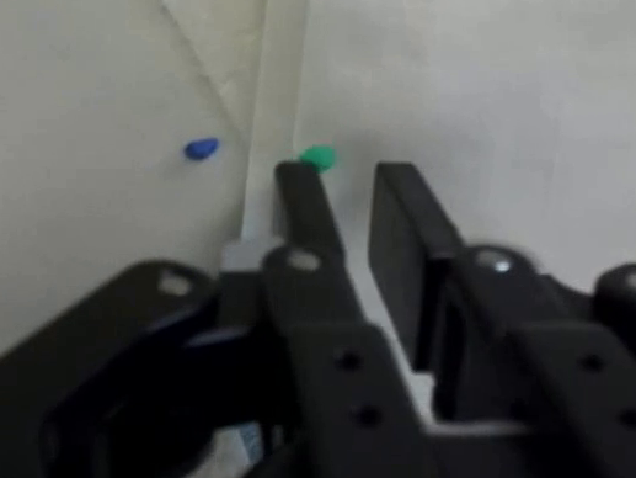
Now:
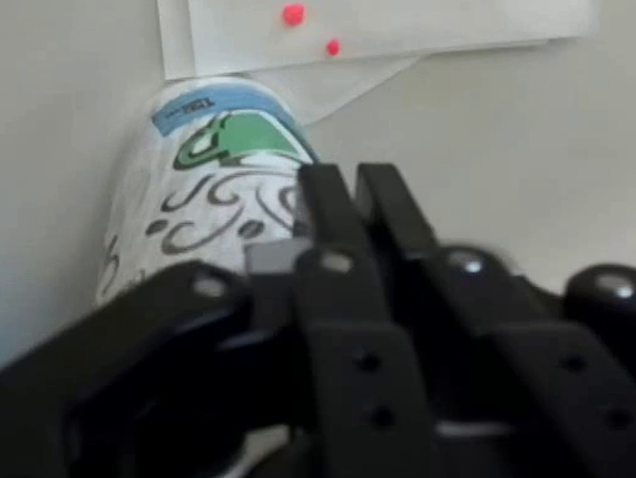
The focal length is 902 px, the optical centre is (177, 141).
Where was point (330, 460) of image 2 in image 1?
on the gripper
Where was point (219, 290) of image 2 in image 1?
on the gripper
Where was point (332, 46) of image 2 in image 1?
hidden
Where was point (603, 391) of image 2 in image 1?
on the gripper
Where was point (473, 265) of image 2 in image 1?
on the gripper
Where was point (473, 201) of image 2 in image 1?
out of view
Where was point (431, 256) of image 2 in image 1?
on the gripper
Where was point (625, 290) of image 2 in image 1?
on the gripper
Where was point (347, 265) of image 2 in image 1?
on the gripper
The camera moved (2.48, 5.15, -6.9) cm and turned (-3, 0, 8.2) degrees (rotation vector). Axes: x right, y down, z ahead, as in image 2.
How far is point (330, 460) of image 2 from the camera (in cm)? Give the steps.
Same point in image 1: it moves with the camera, so can't triangulate
Depth by eye ≈ 8.4 cm
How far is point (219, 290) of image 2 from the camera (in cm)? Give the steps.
Same point in image 1: it moves with the camera, so can't triangulate
Depth by eye ≈ 12.3 cm
